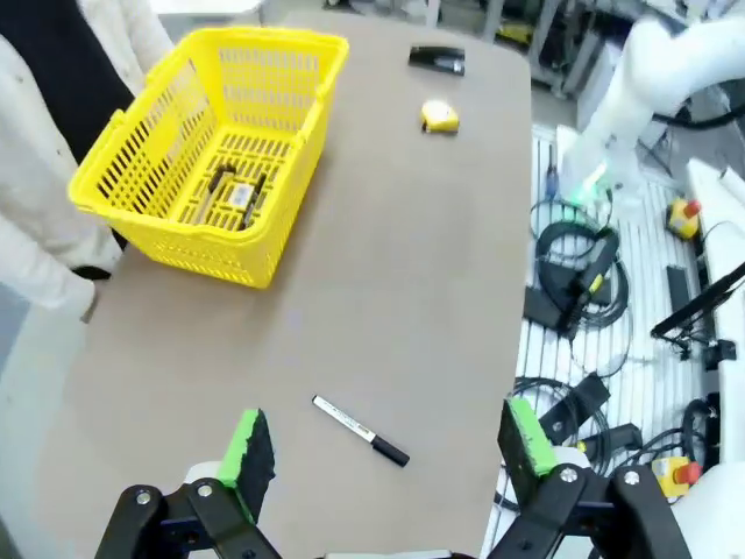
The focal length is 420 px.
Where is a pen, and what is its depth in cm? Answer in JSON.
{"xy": [381, 445], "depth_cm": 47.4}
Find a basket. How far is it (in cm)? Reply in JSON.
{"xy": [198, 174], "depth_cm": 62.8}
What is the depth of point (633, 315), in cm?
74.2
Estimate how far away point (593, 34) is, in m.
1.790
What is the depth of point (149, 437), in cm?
46.0
